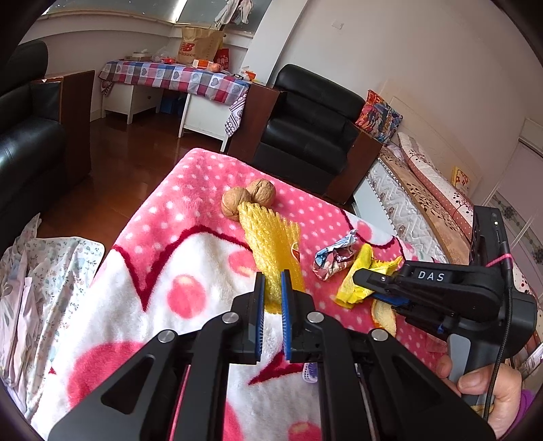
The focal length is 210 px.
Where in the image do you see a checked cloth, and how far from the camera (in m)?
(176, 78), 1.019 m

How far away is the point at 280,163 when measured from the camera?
1.299 meters

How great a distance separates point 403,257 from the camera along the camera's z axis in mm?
292

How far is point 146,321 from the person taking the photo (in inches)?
4.27

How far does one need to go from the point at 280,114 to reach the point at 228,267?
140.6cm

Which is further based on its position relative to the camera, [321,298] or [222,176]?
[222,176]

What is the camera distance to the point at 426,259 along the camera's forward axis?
0.621 meters

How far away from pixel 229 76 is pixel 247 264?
1287 millimetres

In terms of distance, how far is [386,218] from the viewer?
3.168ft

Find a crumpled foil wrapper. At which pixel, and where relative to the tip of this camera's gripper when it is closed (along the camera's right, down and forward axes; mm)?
[334,260], offset (64, 2, 73)

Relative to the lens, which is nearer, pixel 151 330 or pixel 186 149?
pixel 151 330

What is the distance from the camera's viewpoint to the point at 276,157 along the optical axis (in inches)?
50.33

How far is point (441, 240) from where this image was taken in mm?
570

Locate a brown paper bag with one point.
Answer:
(199, 46)

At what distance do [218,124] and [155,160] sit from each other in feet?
1.571

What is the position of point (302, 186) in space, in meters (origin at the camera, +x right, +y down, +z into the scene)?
(0.202, -0.249, 1.394)

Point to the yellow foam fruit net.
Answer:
[268,237]

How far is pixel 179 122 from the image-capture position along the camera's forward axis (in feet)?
4.997

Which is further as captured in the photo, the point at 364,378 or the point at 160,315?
the point at 160,315

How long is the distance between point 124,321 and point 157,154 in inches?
50.41

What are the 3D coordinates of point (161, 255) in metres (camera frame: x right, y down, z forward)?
(-0.087, 0.025, 0.146)
